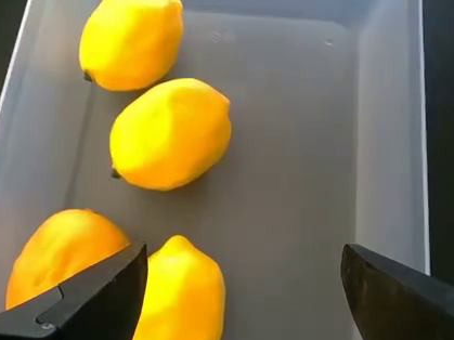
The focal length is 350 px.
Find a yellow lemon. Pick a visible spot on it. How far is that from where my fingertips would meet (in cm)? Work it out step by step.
Where the fingertips would meet: at (248, 260), depth ≈ 11.0 cm
Yellow lemon: at (172, 128), depth ≈ 16.6 cm
Forward = object depth - fingertip depth = 16.6 - 11.0 = 5.6 cm
Right of the fingertips ≈ -3.0 cm
Down from the fingertips ≈ -5.2 cm
Total distance = sqrt(forward^2 + right^2 + down^2) = sqrt(5.6^2 + (-3.0)^2 + (-5.2)^2) = 8.2 cm
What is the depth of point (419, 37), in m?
0.15
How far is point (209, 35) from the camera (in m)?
0.23
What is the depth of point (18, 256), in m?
0.17
